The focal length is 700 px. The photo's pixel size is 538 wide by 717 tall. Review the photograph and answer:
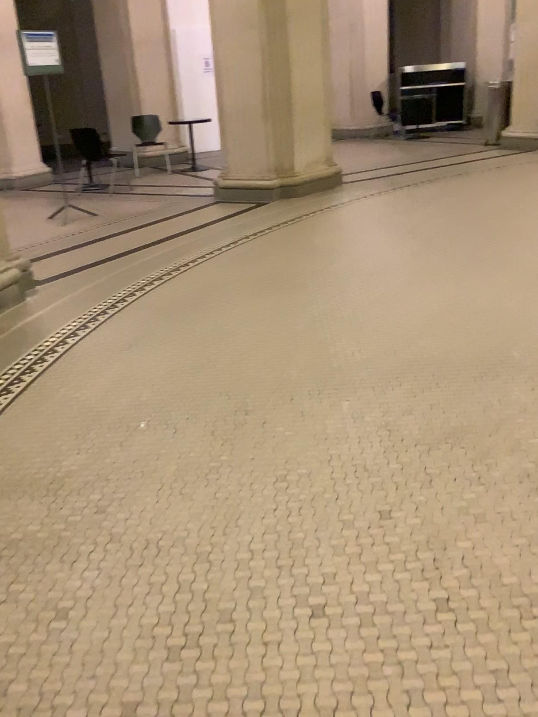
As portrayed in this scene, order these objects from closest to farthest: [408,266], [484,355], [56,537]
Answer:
[56,537] → [484,355] → [408,266]

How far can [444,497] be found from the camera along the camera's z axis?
2262 mm

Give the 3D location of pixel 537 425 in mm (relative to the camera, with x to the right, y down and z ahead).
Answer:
(1008, 249, 2659)

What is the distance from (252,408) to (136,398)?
54cm

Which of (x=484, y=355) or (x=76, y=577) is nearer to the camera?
(x=76, y=577)

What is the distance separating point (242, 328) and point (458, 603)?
224cm

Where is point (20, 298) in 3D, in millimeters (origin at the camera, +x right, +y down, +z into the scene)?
(-1633, -391, 4599)

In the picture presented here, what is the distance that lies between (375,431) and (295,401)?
412mm

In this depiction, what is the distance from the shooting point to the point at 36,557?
2098 mm

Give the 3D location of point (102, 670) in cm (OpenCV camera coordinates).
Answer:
(-39, 74, 169)

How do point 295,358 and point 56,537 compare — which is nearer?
point 56,537

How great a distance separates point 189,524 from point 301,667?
67cm

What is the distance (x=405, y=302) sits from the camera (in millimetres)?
4062

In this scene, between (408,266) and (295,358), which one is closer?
(295,358)

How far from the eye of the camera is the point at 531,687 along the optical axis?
5.18 feet

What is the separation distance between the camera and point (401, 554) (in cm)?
202

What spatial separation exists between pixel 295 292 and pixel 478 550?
2589 mm

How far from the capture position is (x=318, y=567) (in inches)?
78.1

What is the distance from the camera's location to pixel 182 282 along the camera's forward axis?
4.74 metres

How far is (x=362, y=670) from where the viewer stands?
5.40 ft

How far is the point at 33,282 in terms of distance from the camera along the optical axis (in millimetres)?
4930

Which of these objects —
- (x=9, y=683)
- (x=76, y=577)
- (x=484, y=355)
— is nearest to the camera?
(x=9, y=683)

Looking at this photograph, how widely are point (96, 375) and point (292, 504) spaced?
1.46 meters
